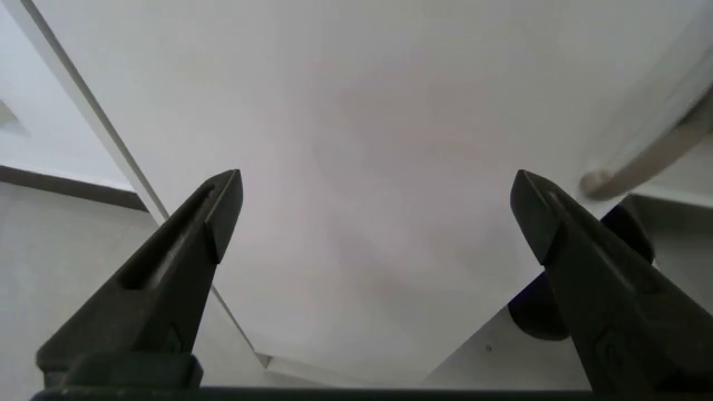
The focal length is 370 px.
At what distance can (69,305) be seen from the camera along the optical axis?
2.063 feet

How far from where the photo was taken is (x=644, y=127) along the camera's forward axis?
203mm

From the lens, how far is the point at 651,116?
19.7 centimetres

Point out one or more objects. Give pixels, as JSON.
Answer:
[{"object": "handle", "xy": [646, 156]}, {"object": "dark slipper", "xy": [546, 306]}]
